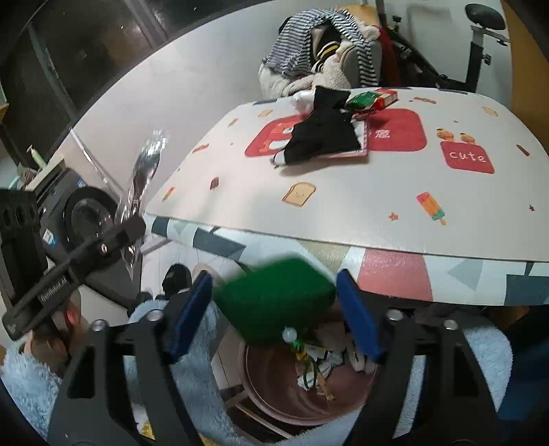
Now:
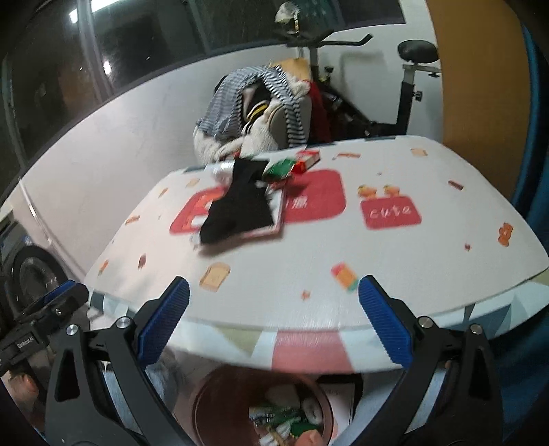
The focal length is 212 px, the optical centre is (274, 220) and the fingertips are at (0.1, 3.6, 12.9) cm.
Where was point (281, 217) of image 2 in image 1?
[367, 144]
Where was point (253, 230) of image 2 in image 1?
[340, 153]
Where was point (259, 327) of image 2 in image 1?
[347, 243]
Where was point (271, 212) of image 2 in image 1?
[357, 138]
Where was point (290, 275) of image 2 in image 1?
[377, 197]
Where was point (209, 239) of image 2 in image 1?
[295, 158]
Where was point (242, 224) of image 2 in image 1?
[328, 146]
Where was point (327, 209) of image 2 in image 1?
[409, 143]
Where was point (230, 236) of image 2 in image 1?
[316, 156]
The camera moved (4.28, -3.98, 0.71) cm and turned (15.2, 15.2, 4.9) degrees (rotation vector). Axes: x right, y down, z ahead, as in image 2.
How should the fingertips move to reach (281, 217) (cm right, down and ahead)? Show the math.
Match in image 1: (367, 144)
Lens distortion: too large to triangulate
Depth by eye: about 36.3 cm
Right of the camera = (x - centre x) * depth / focal length = (281 - 274) * 36.3 / 212 = 1.2 cm
Down from the camera = (y - centre y) * depth / focal length = (217 - 220) * 36.3 / 212 = -0.5 cm
Offset = (right, down, depth) - fingertips = (1.2, -0.5, 36.3) - (0.1, 3.6, 12.9) = (1.1, -4.1, 23.4) cm
Between the fingers? no
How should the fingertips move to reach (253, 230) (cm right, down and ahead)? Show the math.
Match in image 1: (340, 153)
Lens distortion: too large to triangulate
Depth by eye: about 33.2 cm
Right of the camera = (x - centre x) * depth / focal length = (253 - 274) * 33.2 / 212 = -3.3 cm
Down from the camera = (y - centre y) * depth / focal length = (230 - 220) * 33.2 / 212 = 1.6 cm
Offset = (right, down, depth) - fingertips = (-3.3, 1.6, 33.2) - (0.1, 3.6, 12.9) = (-3.4, -2.0, 20.3) cm
Between the fingers? no
